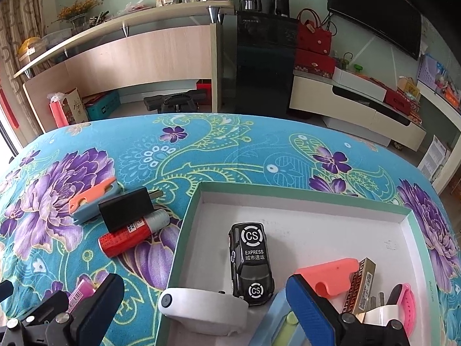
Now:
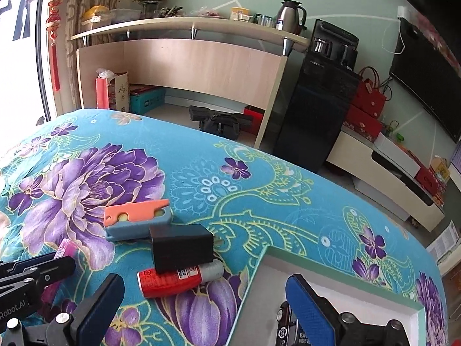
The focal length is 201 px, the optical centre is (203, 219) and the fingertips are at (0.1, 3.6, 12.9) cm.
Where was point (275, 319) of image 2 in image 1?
[227, 247]
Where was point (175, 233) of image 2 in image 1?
[118, 197]
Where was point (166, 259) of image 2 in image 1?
[116, 220]
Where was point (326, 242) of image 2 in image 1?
[273, 169]
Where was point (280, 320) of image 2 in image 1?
[230, 246]
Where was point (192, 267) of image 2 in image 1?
[139, 220]
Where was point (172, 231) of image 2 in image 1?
[115, 196]
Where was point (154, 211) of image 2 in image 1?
[105, 188]
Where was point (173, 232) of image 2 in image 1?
[116, 196]
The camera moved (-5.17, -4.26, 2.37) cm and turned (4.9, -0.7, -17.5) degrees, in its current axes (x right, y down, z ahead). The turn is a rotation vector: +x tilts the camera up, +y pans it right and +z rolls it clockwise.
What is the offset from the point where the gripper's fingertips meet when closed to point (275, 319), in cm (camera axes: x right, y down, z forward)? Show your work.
In image 1: (227, 247)
Lens distortion: too large to triangulate
Depth by eye ≈ 15.8 cm
Right of the camera ≈ 6.5 cm
Down from the camera ≈ 9.0 cm
From the fingertips = (right, down, depth) − fingertips = (6.5, 9.0, 15.8) − (0.1, 3.6, 12.9) = (6.4, 5.4, 2.9) cm
Between the fingers? no
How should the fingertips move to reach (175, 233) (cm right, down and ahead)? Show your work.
In image 1: (118, 197)
Lens distortion: too large to triangulate
Depth by eye ≈ 16.2 cm
Right of the camera = (x − centre x) × depth ÷ focal length = (175 − 203) × 16.2 ÷ 201 = -2.3 cm
Down from the camera = (y − centre y) × depth ÷ focal length = (233 − 219) × 16.2 ÷ 201 = 1.1 cm
From the fingertips = (right, down, depth) − fingertips = (-2.3, 1.1, 16.2) − (0.1, 3.6, 12.9) = (-2.4, -2.5, 3.3) cm
Between the fingers? no
